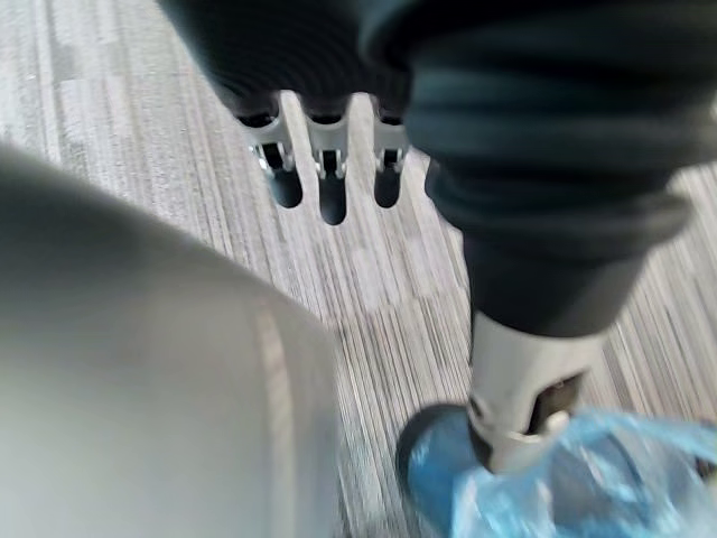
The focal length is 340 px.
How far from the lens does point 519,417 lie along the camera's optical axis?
0.074 metres

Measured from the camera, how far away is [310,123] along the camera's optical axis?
0.367 feet

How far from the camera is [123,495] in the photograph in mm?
106

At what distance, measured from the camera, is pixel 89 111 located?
0.497m

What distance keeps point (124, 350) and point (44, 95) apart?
60.8cm

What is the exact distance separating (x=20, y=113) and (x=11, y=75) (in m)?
0.066

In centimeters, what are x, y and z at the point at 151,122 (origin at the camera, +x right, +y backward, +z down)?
(-33.1, -51.7, -23.7)

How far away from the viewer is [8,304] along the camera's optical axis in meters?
0.086

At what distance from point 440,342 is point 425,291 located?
88 millimetres

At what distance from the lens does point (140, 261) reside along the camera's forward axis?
130mm

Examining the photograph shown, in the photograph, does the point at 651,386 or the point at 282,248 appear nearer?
the point at 282,248

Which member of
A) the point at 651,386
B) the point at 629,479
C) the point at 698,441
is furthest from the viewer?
the point at 651,386

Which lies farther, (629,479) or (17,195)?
(629,479)

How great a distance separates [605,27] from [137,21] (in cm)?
75.7

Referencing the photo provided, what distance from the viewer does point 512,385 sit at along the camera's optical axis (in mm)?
69

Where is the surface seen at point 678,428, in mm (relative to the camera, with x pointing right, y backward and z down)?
(257, -282, 125)

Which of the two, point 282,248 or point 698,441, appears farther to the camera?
point 282,248

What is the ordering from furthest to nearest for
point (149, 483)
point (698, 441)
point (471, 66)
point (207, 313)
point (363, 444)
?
1. point (363, 444)
2. point (698, 441)
3. point (207, 313)
4. point (149, 483)
5. point (471, 66)

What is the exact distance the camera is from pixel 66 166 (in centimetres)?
47.3

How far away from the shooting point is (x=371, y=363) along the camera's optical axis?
0.526 metres

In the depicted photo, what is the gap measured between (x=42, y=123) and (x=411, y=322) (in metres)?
0.614

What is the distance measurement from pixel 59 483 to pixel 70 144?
1.886 ft

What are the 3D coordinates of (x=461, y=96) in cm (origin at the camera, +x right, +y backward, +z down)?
(1.3, -4.8, -2.6)
